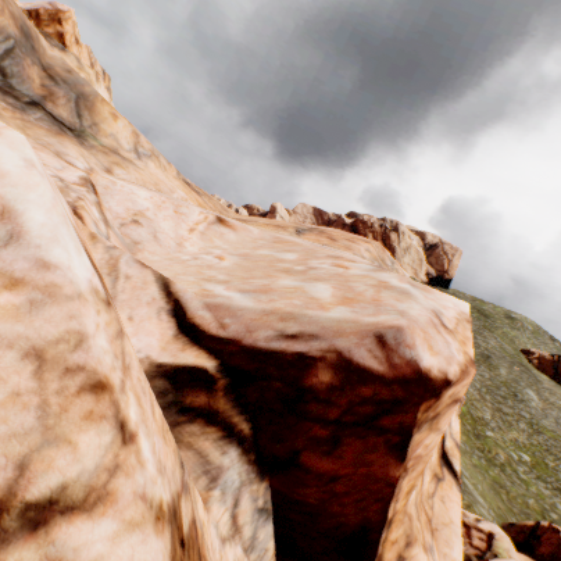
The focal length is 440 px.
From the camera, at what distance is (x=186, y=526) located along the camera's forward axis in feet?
13.4

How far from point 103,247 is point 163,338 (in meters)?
1.55

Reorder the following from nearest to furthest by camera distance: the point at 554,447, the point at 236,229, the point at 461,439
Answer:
1. the point at 236,229
2. the point at 461,439
3. the point at 554,447

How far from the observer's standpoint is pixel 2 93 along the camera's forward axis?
10.5 m

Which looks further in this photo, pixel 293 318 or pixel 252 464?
pixel 293 318

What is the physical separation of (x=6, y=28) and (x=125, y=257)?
9.44 m

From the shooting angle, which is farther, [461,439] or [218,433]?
[461,439]

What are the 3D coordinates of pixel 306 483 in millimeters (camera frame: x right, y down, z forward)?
(353, 2992, 6399)

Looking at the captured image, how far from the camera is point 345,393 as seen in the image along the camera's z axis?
6020mm

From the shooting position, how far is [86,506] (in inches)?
116

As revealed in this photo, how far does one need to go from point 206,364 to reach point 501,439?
1911 inches

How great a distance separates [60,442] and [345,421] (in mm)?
4045

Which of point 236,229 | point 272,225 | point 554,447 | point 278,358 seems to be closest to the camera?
point 278,358

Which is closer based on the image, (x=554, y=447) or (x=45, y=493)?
(x=45, y=493)

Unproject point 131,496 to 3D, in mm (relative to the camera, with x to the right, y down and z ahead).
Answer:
(-1135, 1638, 3170)

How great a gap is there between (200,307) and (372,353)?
2586mm

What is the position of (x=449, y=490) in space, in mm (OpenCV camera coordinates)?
(3995, 5083, 10828)

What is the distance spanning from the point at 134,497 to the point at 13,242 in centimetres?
220

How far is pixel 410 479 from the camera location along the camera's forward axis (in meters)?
6.95

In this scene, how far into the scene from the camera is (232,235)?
11.3 meters

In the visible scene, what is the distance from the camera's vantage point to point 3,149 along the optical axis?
359 centimetres

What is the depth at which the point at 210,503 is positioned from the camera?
5.22m

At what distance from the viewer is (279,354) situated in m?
6.21
